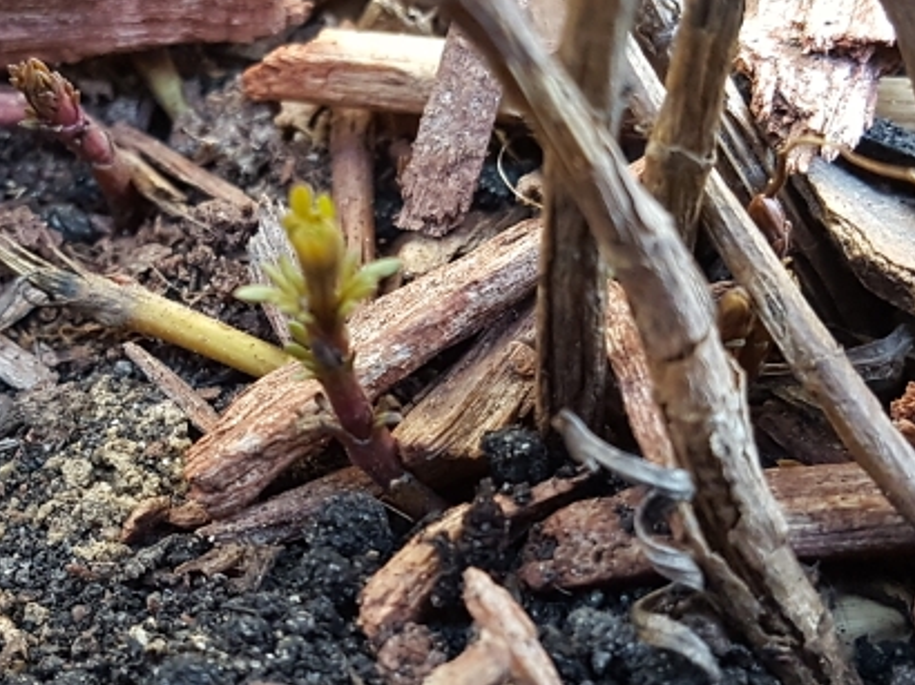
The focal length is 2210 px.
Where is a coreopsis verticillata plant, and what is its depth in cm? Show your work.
Position in the image: (329, 338)
Edges: (293, 190), (413, 516)
Apparent size = sqrt((413 - 293)^2 + (516 - 190)^2) = 347 px
Real size: about 3.2 cm
Distance from the camera = focal length * real size / apparent size = 2210 * 3.2 / 347 = 20.4 cm
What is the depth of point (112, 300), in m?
0.26
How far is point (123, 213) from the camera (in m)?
0.27
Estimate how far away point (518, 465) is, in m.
0.23
